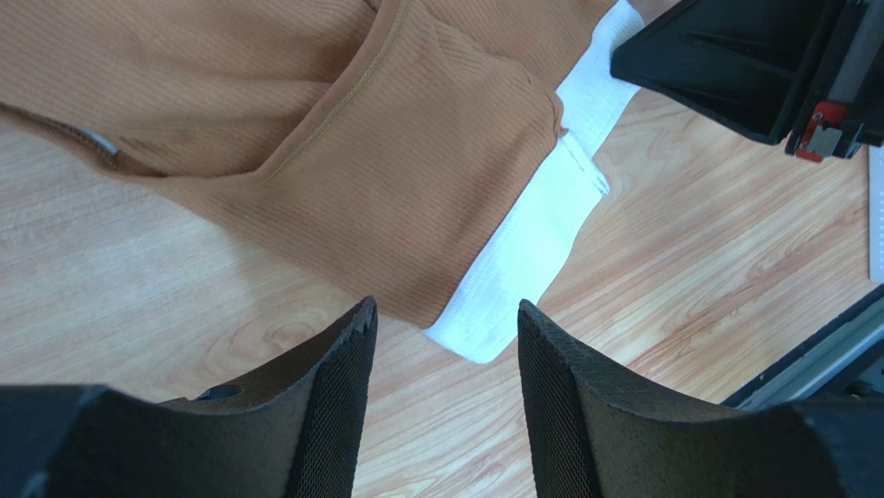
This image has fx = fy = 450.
Question: After a 0.03 meters push forward along its pointing axis, is the end effector still shy of the brown ribbed-fabric underwear? Answer yes or no.
Answer: Yes.

Question: Looking down from my wrist, is the brown ribbed-fabric underwear off to my left? Answer yes or no.
Answer: Yes.

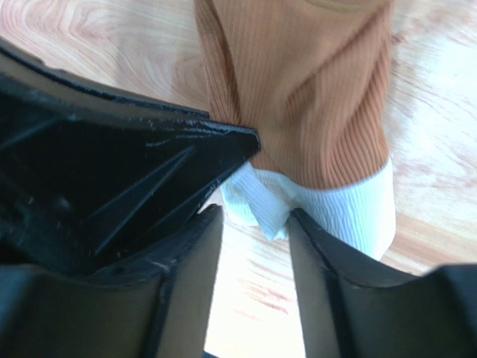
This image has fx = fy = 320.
Question: After a 0.065 meters push forward along its pointing axis, is the end effector still shy of the brown fabric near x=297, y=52? Answer yes or no.
Answer: No.

Question: Looking down from my wrist, is the brown fabric off to my left? Answer yes or no.
Answer: No.

